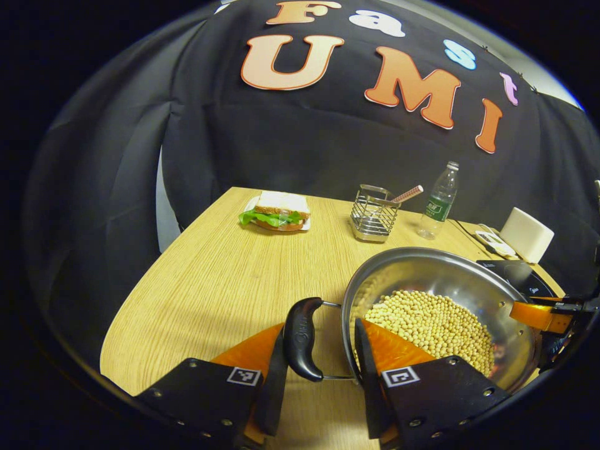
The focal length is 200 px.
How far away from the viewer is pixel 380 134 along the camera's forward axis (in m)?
0.57

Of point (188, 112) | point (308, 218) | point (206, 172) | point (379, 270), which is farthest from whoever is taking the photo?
point (206, 172)

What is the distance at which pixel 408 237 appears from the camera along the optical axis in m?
0.43

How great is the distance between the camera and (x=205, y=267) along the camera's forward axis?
0.838 feet

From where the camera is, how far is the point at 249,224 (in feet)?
1.26

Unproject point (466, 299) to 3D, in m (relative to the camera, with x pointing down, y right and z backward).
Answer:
(0.124, 0.239, -0.194)

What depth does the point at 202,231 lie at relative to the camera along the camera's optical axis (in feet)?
1.10

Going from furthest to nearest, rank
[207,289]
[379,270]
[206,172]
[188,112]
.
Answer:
1. [206,172]
2. [188,112]
3. [207,289]
4. [379,270]

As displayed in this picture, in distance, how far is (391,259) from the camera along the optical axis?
0.21 metres

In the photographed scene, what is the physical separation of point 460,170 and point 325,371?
888 millimetres

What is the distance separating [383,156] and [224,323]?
68.8 centimetres

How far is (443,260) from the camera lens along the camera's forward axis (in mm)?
219

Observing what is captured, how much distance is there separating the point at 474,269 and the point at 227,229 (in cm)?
42.1

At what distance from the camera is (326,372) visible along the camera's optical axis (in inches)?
5.38

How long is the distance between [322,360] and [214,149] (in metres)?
0.76

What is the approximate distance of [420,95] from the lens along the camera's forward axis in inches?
18.11

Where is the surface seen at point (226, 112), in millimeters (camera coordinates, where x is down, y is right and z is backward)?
(-442, -266, -556)

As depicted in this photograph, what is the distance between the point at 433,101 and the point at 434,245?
0.59m

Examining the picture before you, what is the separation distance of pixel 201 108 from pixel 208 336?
76.3cm

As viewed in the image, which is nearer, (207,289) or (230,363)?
(230,363)

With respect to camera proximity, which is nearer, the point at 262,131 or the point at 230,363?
the point at 230,363

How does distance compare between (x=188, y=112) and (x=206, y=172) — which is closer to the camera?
(x=188, y=112)

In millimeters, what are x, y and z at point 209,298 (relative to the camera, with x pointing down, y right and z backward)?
(98, -111, -206)
